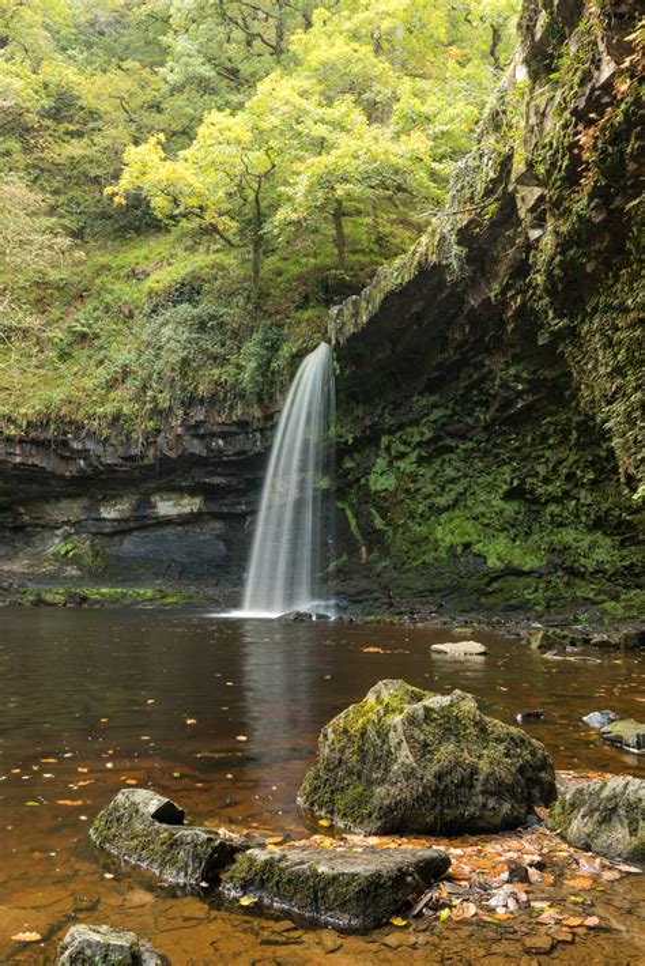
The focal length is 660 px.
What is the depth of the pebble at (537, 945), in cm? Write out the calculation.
Endpoints: (522, 944), (555, 944)
Actual size ≈ 11.9 cm
Apparent size = 555 - 522 = 33 px
Depth = focal length × actual size / apparent size = 660 × 11.9 / 33 = 238.0 cm
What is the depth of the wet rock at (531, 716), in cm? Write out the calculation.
Endpoints: (515, 717), (544, 714)
Actual size ≈ 26.5 cm
Apparent size = √((544 - 515)² + (717 - 714)²) = 29 px
Depth = focal length × actual size / apparent size = 660 × 26.5 / 29 = 603.1 cm
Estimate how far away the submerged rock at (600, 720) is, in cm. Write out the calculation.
Endpoints: (581, 720), (619, 718)
Actual size ≈ 33.1 cm
Apparent size = √((619 - 581)² + (720 - 718)²) = 38 px
Depth = focal length × actual size / apparent size = 660 × 33.1 / 38 = 574.9 cm
